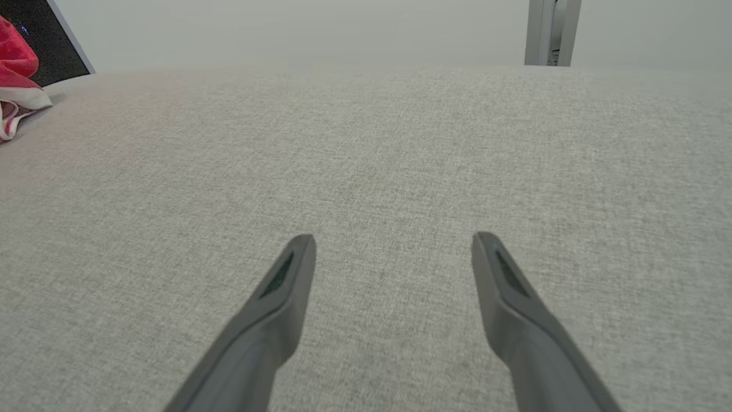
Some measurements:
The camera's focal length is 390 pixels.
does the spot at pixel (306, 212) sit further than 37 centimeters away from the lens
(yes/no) No
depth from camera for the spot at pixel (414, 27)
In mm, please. 604 millimeters
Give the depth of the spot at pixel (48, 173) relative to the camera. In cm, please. 26.5 centimeters
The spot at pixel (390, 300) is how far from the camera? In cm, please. 13.9 centimeters
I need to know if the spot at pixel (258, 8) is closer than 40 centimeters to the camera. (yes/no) No
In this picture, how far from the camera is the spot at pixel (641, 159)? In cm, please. 17.8 centimeters
